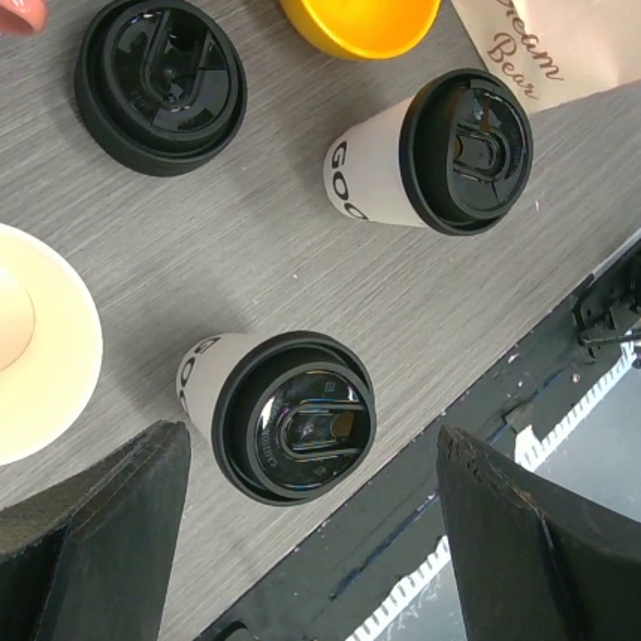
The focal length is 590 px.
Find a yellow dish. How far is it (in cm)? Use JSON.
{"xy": [371, 26], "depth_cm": 37.2}
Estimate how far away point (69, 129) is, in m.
0.321
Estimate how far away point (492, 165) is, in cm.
32.3
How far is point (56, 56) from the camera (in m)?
0.312
